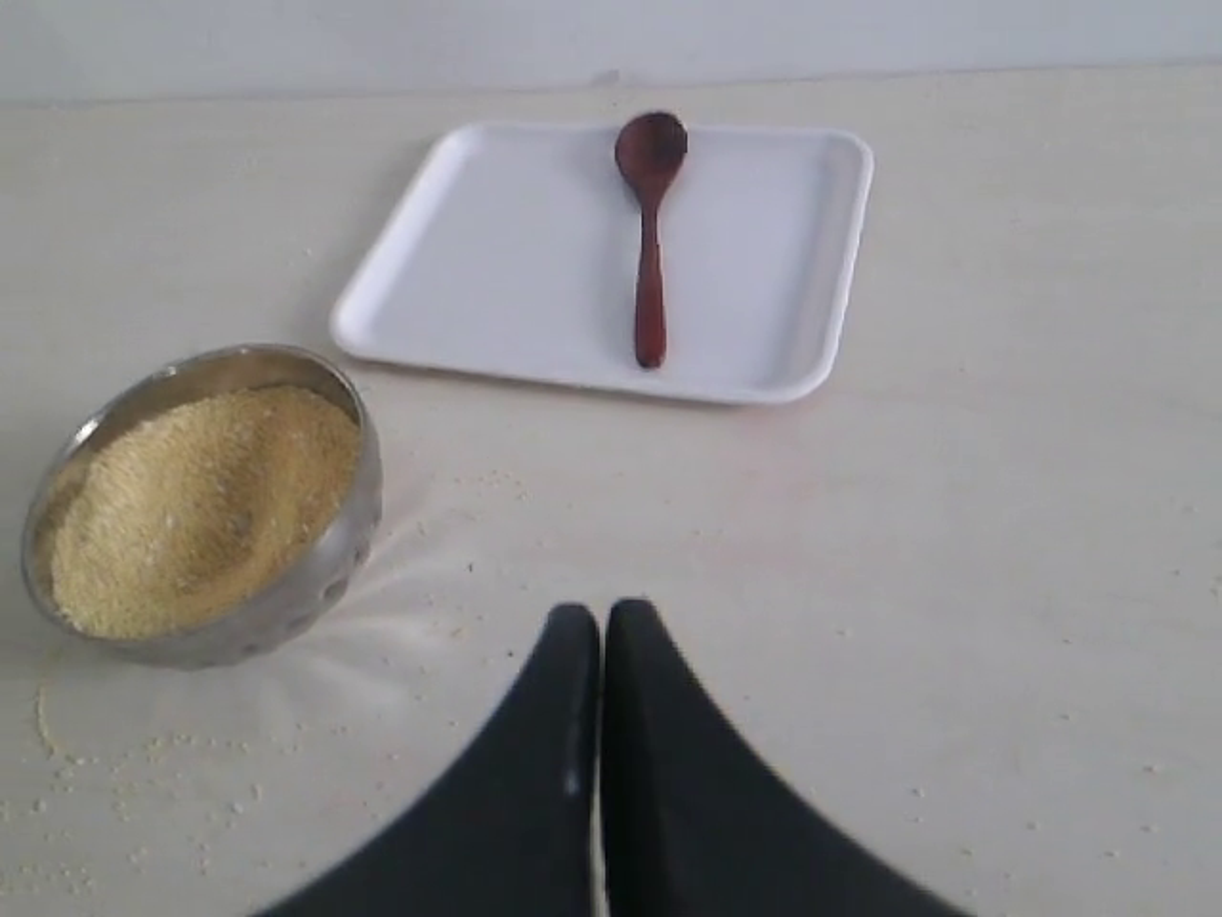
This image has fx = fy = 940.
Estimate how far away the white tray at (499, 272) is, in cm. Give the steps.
Real size ≈ 26.0 cm
Edges: (371, 251), (852, 269)
Size in pixels = √((852 - 371)² + (269 - 251)²) = 481 px
Depth = focal length · real size / size in pixels = 940 · 26.0 / 481 = 50.8 cm
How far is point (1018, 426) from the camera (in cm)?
39.7
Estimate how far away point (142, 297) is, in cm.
55.6
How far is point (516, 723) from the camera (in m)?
0.09
